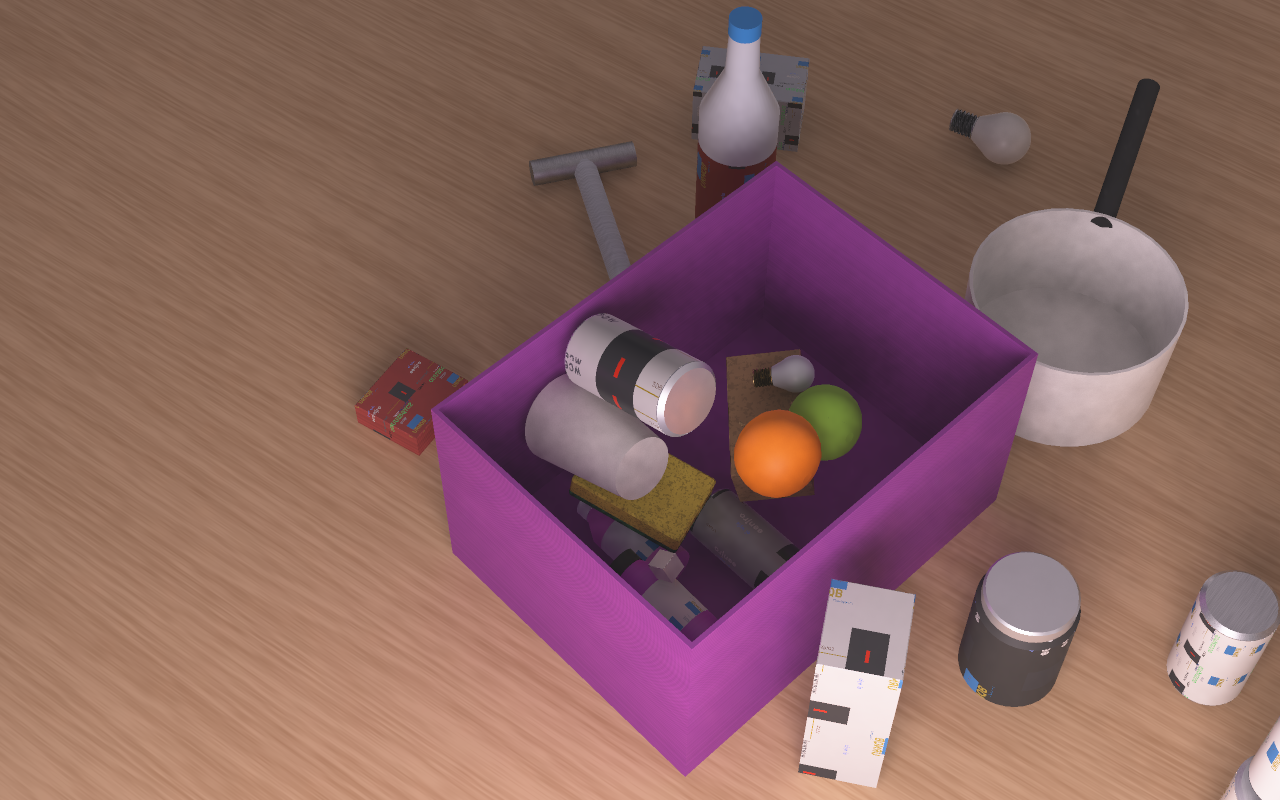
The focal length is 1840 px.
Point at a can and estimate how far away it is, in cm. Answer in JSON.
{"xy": [1223, 637], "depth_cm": 147.8}
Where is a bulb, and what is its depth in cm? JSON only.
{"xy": [994, 134], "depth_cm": 190.4}
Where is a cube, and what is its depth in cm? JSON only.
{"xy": [666, 566], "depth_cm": 153.2}
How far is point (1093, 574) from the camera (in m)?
1.644
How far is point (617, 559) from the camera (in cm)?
156.8
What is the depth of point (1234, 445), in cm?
172.8
